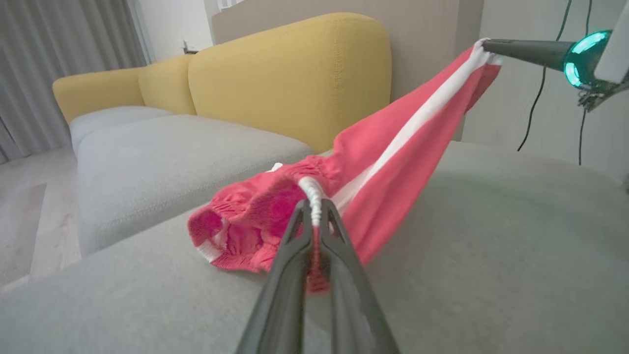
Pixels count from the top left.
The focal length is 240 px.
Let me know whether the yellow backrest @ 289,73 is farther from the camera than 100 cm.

no

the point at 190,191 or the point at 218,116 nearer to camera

Comparing the point at 190,191 with the point at 218,116, the nearer to the camera is the point at 190,191.

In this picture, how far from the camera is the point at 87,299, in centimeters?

The distance from the camera to the point at 87,299 is 19.6 cm.

